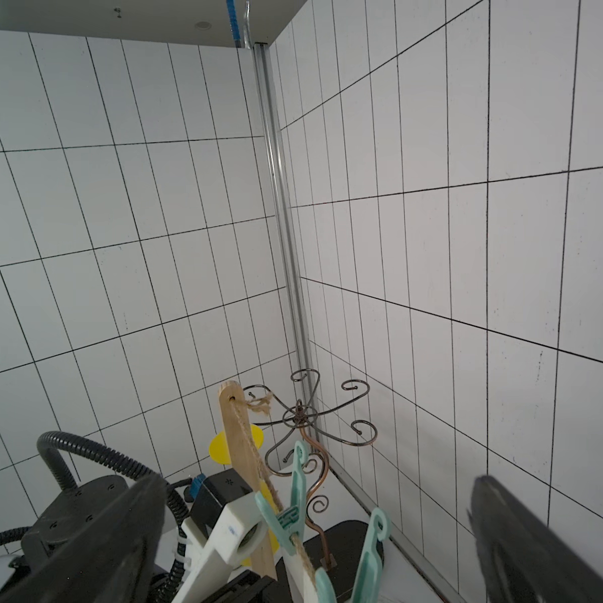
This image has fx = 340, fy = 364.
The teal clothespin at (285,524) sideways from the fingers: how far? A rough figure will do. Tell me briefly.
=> Approximately 0.02 meters to the left.
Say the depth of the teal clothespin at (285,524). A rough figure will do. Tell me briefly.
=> It's 0.22 meters away.
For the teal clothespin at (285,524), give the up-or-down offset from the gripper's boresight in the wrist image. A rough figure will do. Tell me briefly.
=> Shift 0.13 meters down to line up.
